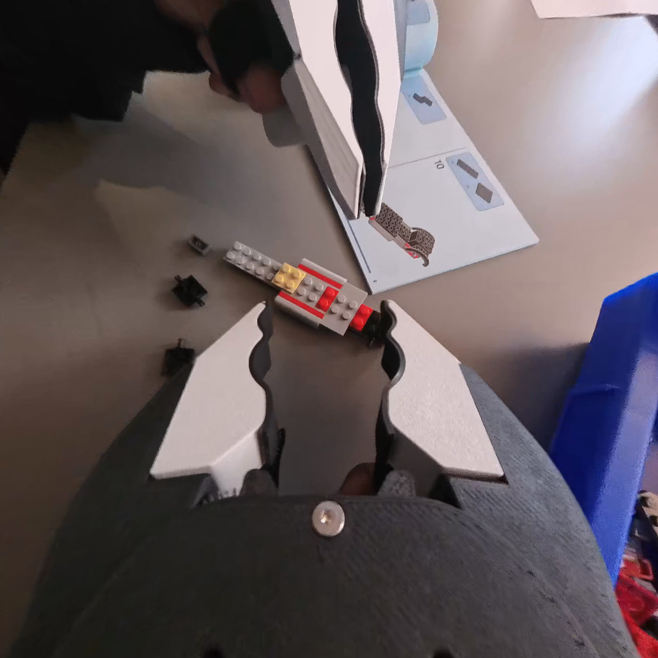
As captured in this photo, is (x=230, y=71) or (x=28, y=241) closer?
(x=230, y=71)

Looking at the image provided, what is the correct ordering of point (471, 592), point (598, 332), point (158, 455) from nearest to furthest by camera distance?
1. point (471, 592)
2. point (158, 455)
3. point (598, 332)

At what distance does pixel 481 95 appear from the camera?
0.24 metres

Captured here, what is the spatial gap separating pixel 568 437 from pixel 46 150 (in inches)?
15.77

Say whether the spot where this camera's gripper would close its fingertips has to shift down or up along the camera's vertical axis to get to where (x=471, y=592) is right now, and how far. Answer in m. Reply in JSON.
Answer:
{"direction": "down", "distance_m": 0.055}

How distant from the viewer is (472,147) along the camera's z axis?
22.3cm

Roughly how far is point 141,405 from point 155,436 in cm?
11.6

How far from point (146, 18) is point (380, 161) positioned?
0.17m

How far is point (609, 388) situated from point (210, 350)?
0.16 metres

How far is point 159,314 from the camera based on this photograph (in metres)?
0.18

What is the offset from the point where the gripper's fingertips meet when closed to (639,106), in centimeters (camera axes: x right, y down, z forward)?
(27.0, -17.7, 8.6)

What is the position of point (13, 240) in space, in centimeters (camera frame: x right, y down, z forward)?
(-22.5, -6.3, 19.7)

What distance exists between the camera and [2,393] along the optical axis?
6.41 inches

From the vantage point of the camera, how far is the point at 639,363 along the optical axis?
11.5cm

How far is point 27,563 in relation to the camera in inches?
5.36

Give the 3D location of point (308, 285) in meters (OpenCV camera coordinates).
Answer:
(-0.013, -0.028, 0.174)

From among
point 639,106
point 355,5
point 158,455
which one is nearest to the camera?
point 158,455

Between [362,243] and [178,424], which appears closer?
[178,424]

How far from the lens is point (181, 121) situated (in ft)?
0.77

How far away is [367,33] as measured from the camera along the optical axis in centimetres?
12.3

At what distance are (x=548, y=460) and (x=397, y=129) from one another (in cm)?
25.6

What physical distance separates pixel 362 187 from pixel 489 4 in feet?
1.12

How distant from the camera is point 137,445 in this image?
2.59 inches

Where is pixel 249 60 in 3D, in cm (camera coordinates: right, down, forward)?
(-3.5, -11.8, 12.1)

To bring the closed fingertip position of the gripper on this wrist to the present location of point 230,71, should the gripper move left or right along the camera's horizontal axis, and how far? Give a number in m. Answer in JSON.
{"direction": "left", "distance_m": 0.044}

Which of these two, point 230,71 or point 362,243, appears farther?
point 362,243

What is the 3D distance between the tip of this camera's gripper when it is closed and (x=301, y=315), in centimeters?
2.2
